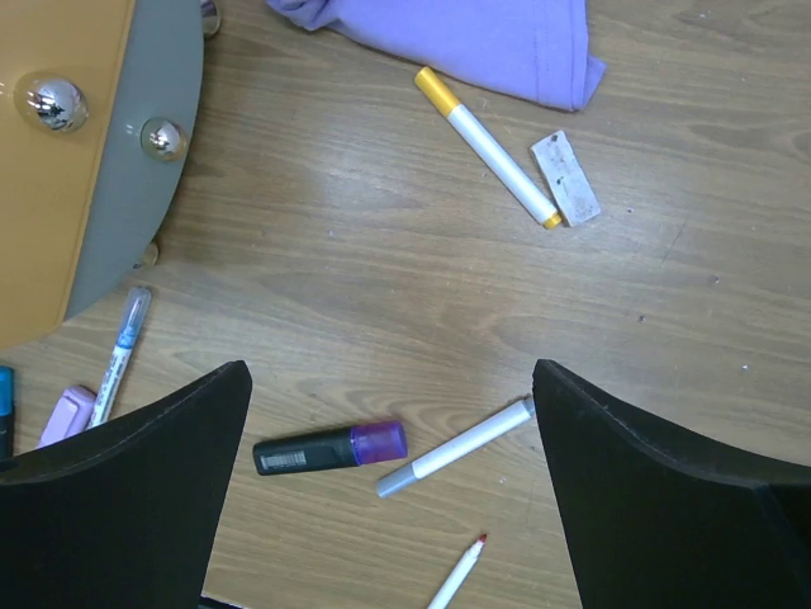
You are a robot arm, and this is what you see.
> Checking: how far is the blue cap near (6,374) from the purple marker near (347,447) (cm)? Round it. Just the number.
26
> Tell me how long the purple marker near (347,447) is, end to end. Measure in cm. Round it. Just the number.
11
